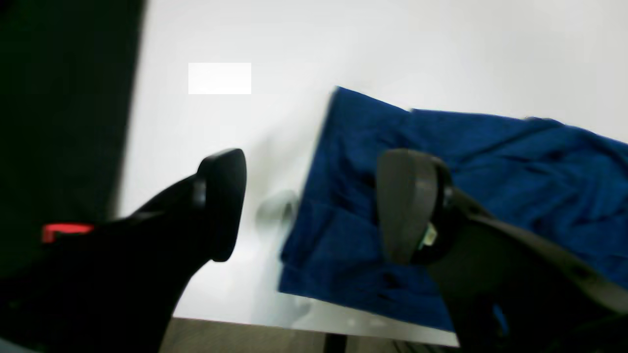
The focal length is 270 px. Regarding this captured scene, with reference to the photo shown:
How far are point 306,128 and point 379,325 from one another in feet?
0.534

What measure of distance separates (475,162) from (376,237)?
0.325 ft

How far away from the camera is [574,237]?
219mm

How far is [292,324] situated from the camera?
0.201 metres

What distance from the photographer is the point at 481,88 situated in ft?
0.692

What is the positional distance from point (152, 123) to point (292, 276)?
0.149 meters

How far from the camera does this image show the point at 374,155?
19.6cm

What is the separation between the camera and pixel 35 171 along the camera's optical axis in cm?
18.1

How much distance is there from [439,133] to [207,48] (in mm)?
184

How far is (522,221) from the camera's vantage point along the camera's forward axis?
21.5 centimetres

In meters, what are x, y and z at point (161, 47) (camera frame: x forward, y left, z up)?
(0.188, 0.112, 0.094)

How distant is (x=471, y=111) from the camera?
8.28 inches

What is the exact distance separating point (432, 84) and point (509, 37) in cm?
7.7

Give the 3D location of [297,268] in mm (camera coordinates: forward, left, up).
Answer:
(197, 16, -66)

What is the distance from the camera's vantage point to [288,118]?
0.198 meters

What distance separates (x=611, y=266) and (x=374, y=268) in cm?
21.1

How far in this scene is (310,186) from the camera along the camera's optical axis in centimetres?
19.9

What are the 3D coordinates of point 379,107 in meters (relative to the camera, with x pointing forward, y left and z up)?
(0.192, -0.044, 0.052)
